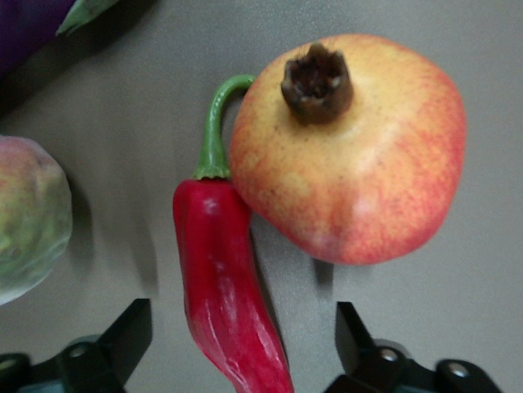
### Which sits closer to the frame's left border: the pomegranate @ 347,146 or the purple eggplant @ 24,29?
A) the purple eggplant B) the pomegranate
A) the purple eggplant

### Should a gripper that must stay clear of the red chili pepper @ 225,279 avoid moving left from the pomegranate @ 347,146, as seen by the camera?
A) yes B) no
A) yes

### Would pushing the purple eggplant @ 24,29 away from the red chili pepper @ 225,279 send it rightward in this image?
A) yes B) no
B) no

### If depth is the z coordinate along the optical axis, pointing away from the lens, is the depth of the pomegranate @ 347,146 lower than that of the red chili pepper @ 225,279?
A) no B) yes
B) yes

### Does the red chili pepper @ 225,279 miss out on being the less distant of it and the pomegranate @ 347,146 from the lens?
A) no B) yes
B) yes

